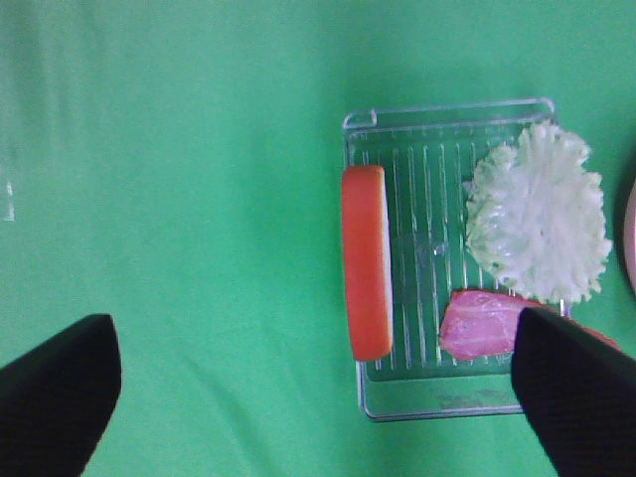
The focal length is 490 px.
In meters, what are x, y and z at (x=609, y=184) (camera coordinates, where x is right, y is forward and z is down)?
(0.212, 0.358, -0.023)

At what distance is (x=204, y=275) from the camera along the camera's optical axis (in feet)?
1.17

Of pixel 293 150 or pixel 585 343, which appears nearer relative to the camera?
pixel 585 343

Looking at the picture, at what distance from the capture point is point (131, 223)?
358 millimetres

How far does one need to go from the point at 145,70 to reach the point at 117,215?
108 mm

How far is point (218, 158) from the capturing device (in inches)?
14.12

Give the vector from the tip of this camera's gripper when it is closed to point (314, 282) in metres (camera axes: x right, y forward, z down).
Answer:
(-0.001, 0.237, 0.016)

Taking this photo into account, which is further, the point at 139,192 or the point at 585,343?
the point at 139,192

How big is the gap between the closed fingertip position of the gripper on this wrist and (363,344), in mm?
116

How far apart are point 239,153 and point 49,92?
5.69 inches

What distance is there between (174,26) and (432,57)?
0.623ft

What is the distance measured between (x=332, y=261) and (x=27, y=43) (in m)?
0.27

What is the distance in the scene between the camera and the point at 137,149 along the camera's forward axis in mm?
359

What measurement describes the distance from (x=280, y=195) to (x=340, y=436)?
0.591 feet

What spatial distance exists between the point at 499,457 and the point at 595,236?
187mm

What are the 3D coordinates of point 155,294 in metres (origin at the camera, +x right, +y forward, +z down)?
(-0.117, 0.358, 0.057)

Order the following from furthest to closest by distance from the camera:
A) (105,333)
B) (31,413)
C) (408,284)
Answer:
1. (408,284)
2. (105,333)
3. (31,413)

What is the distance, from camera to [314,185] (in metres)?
0.36

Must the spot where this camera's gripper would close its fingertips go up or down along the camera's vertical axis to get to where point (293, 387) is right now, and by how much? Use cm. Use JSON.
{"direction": "down", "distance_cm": 9.2}

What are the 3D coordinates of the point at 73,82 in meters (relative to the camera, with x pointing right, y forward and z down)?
(-0.176, 0.359, -0.097)

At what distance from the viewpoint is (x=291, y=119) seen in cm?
35.9

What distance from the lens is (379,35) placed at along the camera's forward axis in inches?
14.19

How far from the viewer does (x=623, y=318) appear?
356 millimetres

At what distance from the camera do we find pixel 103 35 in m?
0.36

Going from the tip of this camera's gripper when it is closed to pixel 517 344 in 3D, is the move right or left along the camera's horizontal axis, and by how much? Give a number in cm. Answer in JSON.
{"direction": "right", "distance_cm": 4.9}

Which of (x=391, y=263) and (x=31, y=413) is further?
(x=391, y=263)

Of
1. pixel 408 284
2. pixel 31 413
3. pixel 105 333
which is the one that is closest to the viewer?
pixel 31 413
